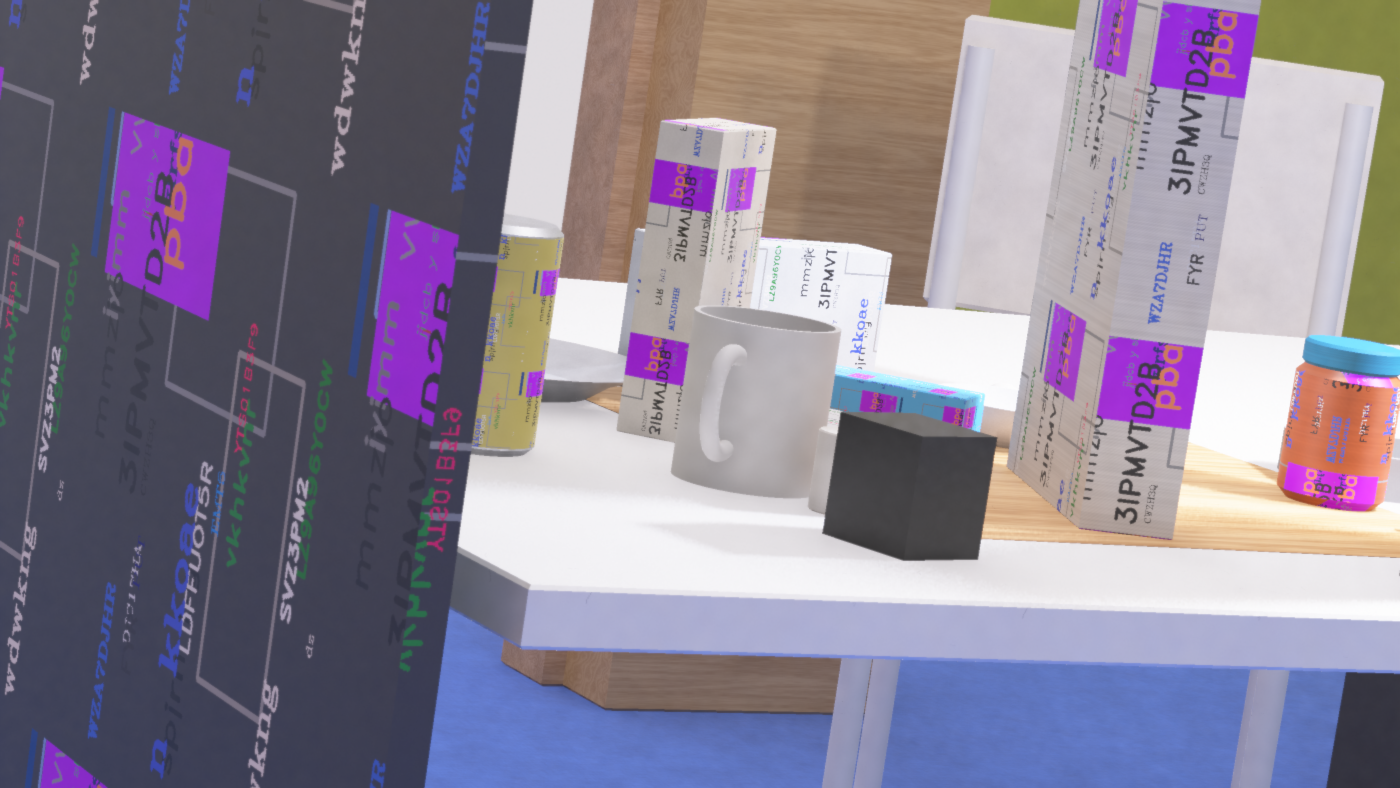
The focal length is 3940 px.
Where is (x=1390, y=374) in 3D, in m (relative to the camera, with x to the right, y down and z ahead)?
(0.405, -0.011, 2.308)

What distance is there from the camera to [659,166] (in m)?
2.190

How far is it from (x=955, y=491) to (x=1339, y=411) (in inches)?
17.05

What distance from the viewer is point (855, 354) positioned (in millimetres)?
2457

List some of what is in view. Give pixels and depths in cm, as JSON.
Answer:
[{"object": "box", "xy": [691, 256], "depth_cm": 218.7}, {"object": "jar", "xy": [1341, 424], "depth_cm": 230.3}]

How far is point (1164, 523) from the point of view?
211.3 cm

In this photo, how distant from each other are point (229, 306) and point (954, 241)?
214.3 centimetres

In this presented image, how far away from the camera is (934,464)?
6.351 ft

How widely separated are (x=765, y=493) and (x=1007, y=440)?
12.89 inches

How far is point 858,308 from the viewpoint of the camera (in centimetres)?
245.1

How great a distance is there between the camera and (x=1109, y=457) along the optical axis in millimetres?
2103

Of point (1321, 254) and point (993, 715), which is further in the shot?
point (993, 715)

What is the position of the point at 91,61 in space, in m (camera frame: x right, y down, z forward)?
(-0.319, -0.174, 2.066)

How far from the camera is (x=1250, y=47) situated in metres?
2.078

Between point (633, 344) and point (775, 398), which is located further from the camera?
point (633, 344)

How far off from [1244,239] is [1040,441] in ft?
5.812

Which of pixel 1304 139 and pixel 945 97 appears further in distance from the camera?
pixel 945 97

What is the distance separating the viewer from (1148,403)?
2101 millimetres
